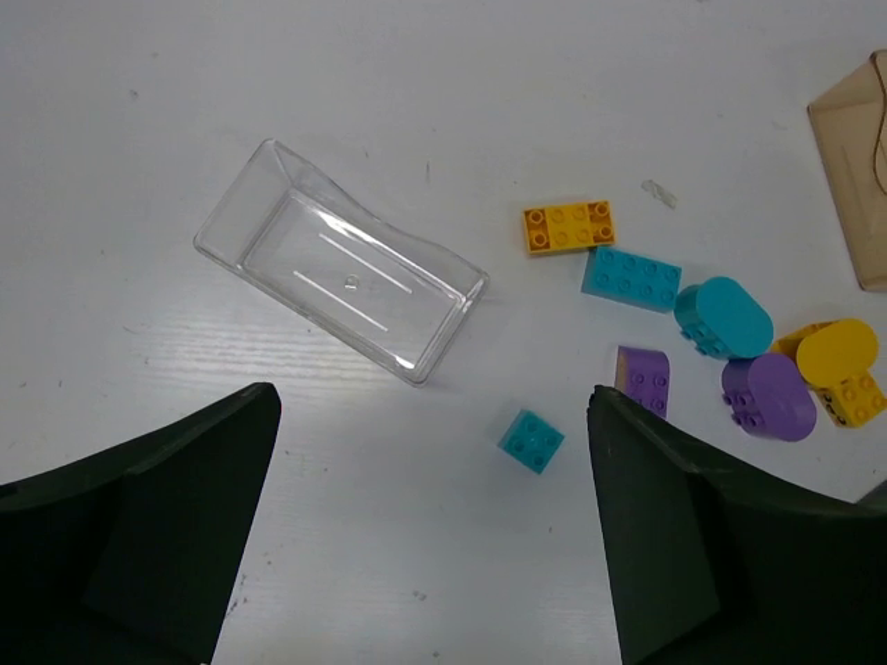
[INFO] the small teal brick at (627, 277) width estimate: 3 cm
[INFO] line length the yellow lego at (577, 225) to the small teal brick at (627, 277): 5 cm
[INFO] longest side of the small teal brick at (627, 277): 7 cm
[INFO] the yellow lego at (577, 225) physical width: 3 cm
[INFO] real length of the yellow lego at (577, 225): 6 cm
[INFO] viewer distance to the yellow lego at (577, 225): 38 cm
